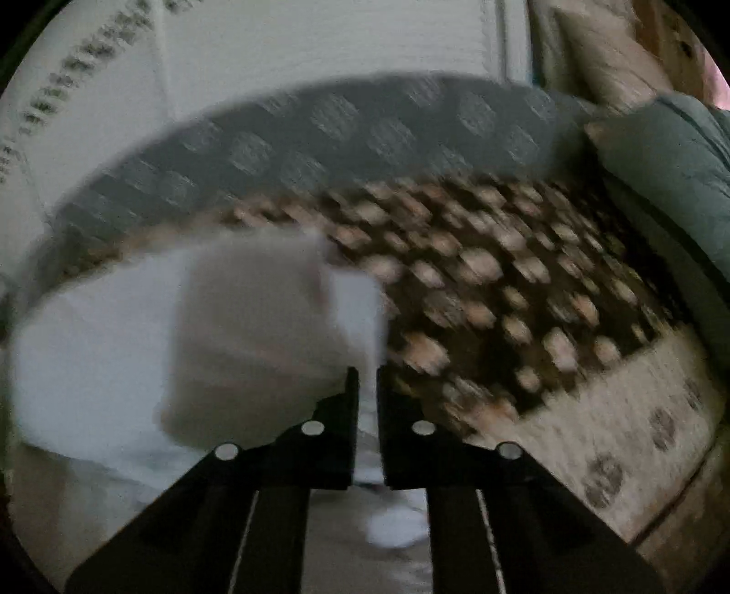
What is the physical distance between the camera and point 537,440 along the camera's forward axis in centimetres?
18.3

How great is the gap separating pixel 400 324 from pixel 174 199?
562 millimetres

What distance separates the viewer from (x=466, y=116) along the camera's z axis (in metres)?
0.440

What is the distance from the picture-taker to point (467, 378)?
240mm

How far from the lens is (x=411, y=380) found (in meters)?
0.250

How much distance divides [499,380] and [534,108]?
1.920 feet

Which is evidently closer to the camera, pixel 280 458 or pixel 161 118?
pixel 280 458

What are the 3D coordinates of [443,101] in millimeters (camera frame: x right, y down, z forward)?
(152, -389, 429)

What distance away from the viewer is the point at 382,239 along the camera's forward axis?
398mm

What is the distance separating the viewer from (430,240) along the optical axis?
1.258 ft

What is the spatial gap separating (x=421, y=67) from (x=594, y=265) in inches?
24.23

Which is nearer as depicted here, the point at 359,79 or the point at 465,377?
the point at 465,377

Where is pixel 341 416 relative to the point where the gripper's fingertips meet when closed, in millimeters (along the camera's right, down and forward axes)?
(-8, -2, -50)

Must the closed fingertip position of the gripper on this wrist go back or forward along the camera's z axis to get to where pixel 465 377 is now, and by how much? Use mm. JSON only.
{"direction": "forward", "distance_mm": 112}

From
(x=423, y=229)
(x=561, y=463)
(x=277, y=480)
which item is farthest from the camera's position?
(x=423, y=229)

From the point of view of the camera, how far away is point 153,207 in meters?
0.488

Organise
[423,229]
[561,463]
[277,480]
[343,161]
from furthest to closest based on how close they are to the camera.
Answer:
[343,161]
[423,229]
[561,463]
[277,480]

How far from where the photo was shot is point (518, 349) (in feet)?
0.815

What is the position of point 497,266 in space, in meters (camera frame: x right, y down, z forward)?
(0.171, -0.046, 0.332)

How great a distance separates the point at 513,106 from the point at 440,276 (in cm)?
44.9

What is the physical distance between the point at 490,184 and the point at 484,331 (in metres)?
0.346

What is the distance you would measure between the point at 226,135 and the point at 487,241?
0.523 m

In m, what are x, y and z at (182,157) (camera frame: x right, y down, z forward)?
(-0.392, -0.309, 0.447)

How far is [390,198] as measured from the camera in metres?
0.469

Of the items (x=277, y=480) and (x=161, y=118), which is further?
(x=161, y=118)

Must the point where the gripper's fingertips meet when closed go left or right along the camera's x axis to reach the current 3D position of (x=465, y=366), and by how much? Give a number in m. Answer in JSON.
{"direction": "right", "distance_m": 0.094}

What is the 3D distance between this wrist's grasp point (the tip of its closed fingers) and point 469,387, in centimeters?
14.6
